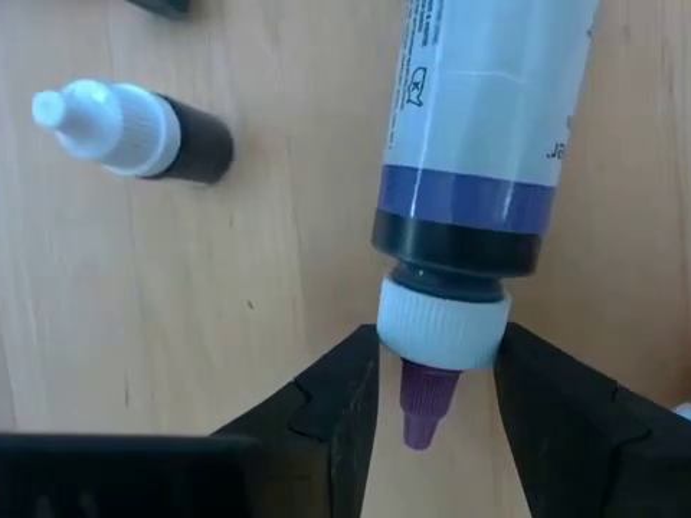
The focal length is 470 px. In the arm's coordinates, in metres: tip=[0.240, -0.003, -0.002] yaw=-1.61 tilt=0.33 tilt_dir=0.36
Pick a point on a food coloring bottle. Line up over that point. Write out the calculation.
Food coloring bottle: at (487, 130)
Where the gripper would land: (424, 345)
Offset right in the image ~ 0.011 m
Offset up in the image ~ 0.043 m
Image right, in the arm's axes = (cos(yaw), sin(yaw)) = (cos(-1.61), sin(-1.61)) = (-0.039, -0.999)
Image up, in the arm's axes = (-sin(yaw), cos(yaw)) = (0.999, -0.039)
Move = offset right * image right + offset up * image up = 0.011 * (-0.039, -0.999) + 0.043 * (0.999, -0.039) = (0.043, -0.013) m
Target = tip + move = (0.240, -0.003) + (0.043, -0.013) = (0.283, -0.016) m
Length of the move = sqrt(0.043**2 + (-0.013)**2) = 0.045 m
Lined up already (within 0.02 m)? 0.045 >= 0.02, so no
